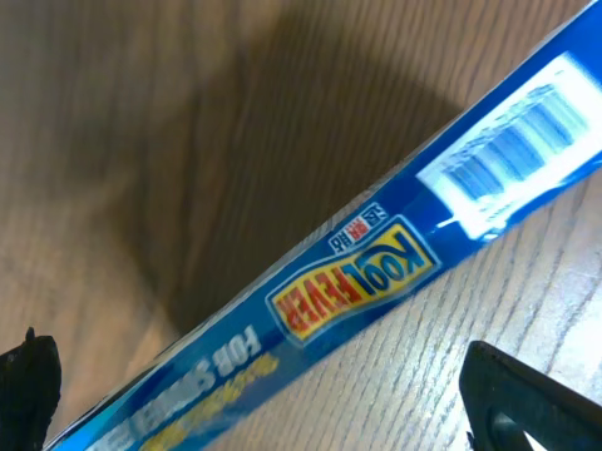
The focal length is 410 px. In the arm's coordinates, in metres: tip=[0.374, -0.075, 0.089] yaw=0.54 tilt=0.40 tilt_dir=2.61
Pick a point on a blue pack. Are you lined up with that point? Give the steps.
Blue pack: pixel (577, 105)
Where the gripper would land: (258, 373)
Offset right in the picture ~ 0.060 m
Offset up in the picture ~ 0.057 m
Picture right, in the arm's axes = (cos(yaw), sin(yaw)) = (cos(0.54), sin(0.54)) = (0.858, 0.514)
Picture up, in the arm's axes = (-sin(yaw), cos(yaw)) = (-0.514, 0.858)
Move = offset right * picture right + offset up * picture up = 0.060 * (0.858, 0.514) + 0.057 * (-0.514, 0.858) = (0.022, 0.080) m
New position = tip + move = (0.374, -0.075) + (0.022, 0.080) = (0.396, 0.005) m
Length of the move = sqrt(0.022**2 + 0.080**2) = 0.083 m
Lined up (within 0.02 m)? 0.083 >= 0.02, so no
